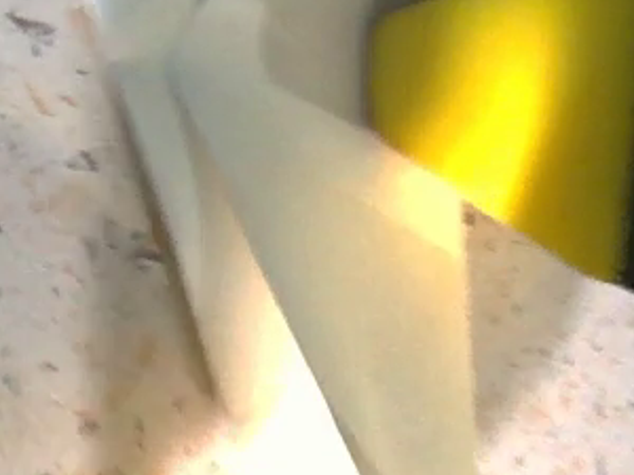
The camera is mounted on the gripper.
The spot at (470, 383) is farther from the camera than the spot at (586, 144) by 47 mm.
From where the picture was taken, the paper at (313, 245) is about 104 mm away.
For the spot at (611, 292) versus the spot at (436, 471), closer to the camera is the spot at (436, 471).
The spot at (161, 112) and the paper at (313, 245) sit about 26 mm from each other.
In this image, the depth of the spot at (402, 83) is roughly 100 mm.
